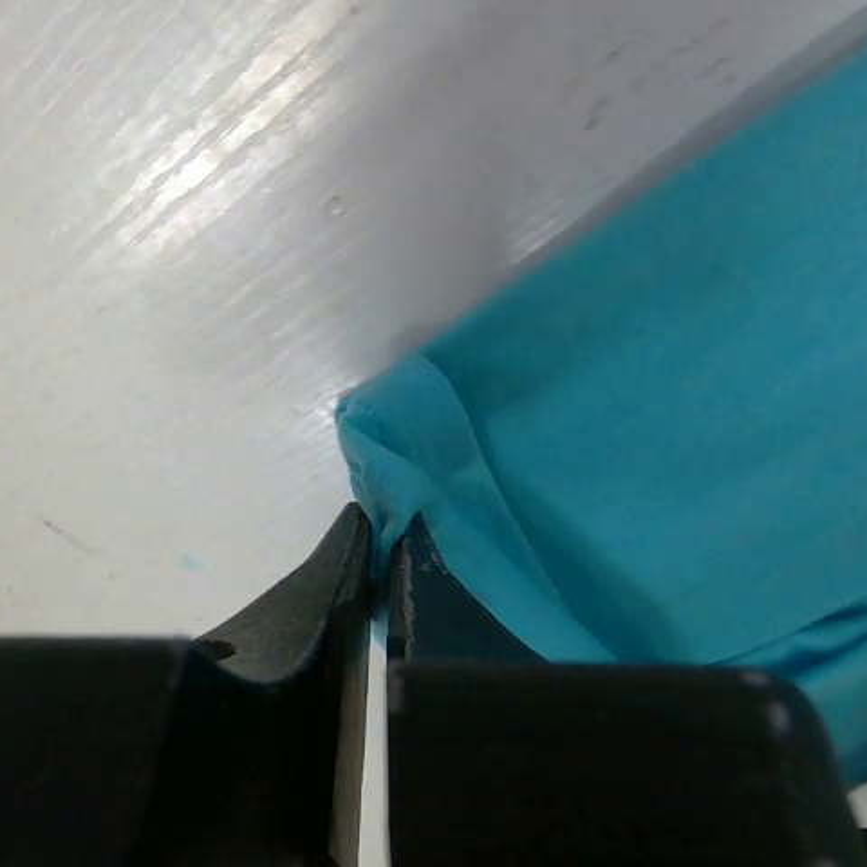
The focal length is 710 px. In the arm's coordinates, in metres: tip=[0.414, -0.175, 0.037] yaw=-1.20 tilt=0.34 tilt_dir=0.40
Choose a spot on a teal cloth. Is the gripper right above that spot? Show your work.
Teal cloth: pixel (705, 447)
Spot straight below the gripper: (390, 498)
Error right in the picture ≈ 0.071 m
Error up in the picture ≈ 0.007 m
Picture right, in the arm's axes = (cos(yaw), sin(yaw)) = (cos(-1.20), sin(-1.20)) = (0.362, -0.932)
Picture up, in the arm's axes = (-sin(yaw), cos(yaw)) = (0.932, 0.362)
Move = error right × picture right + error up × picture up = 0.071 × (0.362, -0.932) + 0.007 × (0.932, 0.362) = (0.032, -0.064) m
Target = tip + move = (0.414, -0.175) + (0.032, -0.064) = (0.446, -0.239) m
Length of the move = √(0.032² + (-0.064)²) = 0.072 m
Lined up (within 0.02 m)? 0.072 ≥ 0.02, so no
